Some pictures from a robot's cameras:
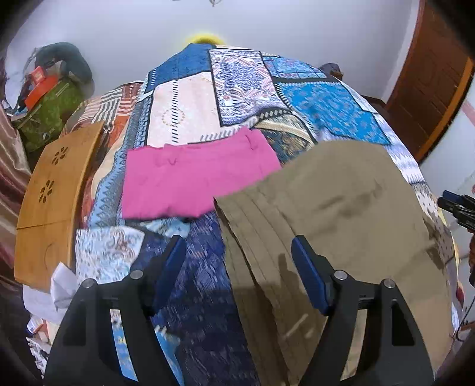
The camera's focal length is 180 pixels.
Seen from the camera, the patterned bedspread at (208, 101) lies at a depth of forty centimetres.
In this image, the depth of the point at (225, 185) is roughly twenty-six centimetres.
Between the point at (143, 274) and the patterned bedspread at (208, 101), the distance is forty-two centimetres.
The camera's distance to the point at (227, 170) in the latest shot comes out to twenty-nine centimetres.
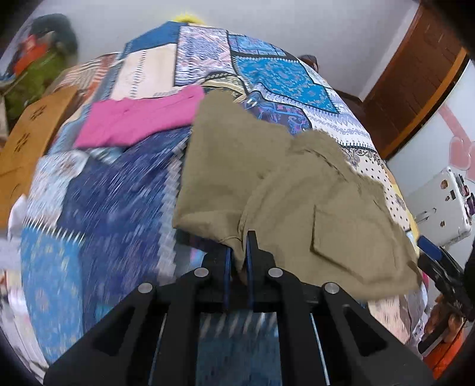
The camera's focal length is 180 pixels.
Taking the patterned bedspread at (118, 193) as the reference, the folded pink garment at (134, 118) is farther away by twelve centimetres.
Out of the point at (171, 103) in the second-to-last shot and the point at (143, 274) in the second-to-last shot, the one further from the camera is the point at (171, 103) in the second-to-last shot.
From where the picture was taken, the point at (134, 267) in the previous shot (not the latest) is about nineteen centimetres away.
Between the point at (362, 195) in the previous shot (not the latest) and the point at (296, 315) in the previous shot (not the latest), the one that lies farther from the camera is the point at (362, 195) in the previous shot (not the latest).
